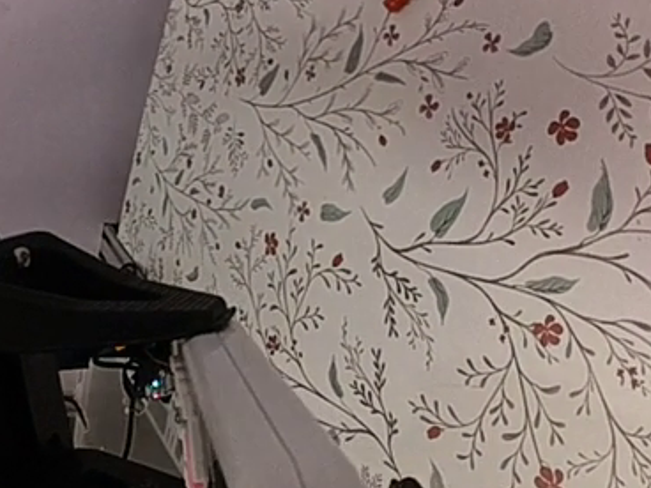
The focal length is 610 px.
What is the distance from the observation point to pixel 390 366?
0.355 metres

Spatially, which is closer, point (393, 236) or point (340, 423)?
point (393, 236)

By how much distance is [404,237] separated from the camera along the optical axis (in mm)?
354

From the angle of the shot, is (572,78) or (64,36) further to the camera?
(64,36)

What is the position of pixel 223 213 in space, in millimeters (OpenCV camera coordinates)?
(-90, -27, 531)

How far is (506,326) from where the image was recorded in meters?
0.292

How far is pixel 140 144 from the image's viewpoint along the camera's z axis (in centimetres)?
71.9

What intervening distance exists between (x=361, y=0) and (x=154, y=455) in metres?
0.503

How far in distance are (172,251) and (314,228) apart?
0.242m

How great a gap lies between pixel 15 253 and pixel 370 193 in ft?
0.839

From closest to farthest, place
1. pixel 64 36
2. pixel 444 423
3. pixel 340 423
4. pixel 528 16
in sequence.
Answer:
pixel 528 16, pixel 444 423, pixel 340 423, pixel 64 36

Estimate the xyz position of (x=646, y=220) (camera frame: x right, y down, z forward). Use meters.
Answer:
(0.139, -0.008, 0.237)

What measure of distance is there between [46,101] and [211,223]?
1.074 feet

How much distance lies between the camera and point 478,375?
0.303 metres

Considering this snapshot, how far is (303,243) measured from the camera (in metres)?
0.433

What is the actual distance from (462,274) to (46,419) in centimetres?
21.9

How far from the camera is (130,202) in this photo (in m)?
0.732

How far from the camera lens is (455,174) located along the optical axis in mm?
325

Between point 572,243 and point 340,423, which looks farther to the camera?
point 340,423

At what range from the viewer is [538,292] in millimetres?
279

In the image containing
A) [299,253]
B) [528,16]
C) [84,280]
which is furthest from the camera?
[299,253]

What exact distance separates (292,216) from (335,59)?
4.68 inches

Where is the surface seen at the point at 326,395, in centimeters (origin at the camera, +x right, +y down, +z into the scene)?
(0.2, 10.2, 40.0)
